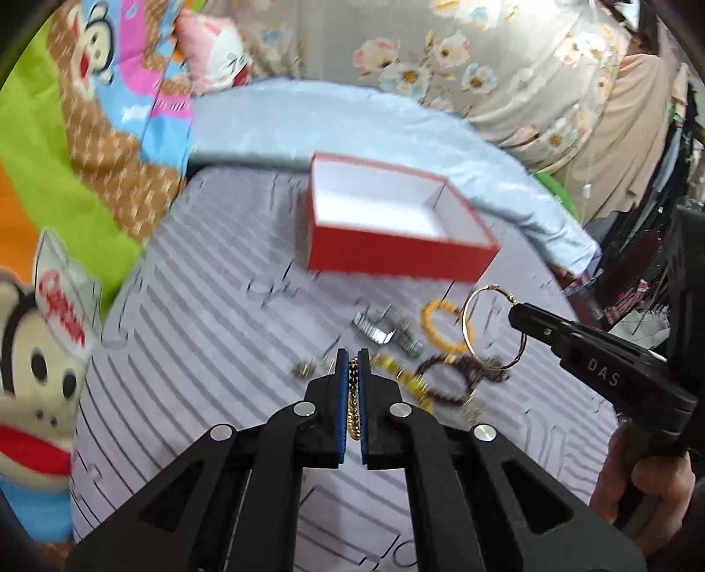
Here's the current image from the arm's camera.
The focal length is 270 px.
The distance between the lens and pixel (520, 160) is 106.9 centimetres.
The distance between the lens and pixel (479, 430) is 6.4 centimetres.
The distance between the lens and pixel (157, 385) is 16.5 centimetres.
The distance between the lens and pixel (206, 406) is 17.1 centimetres.
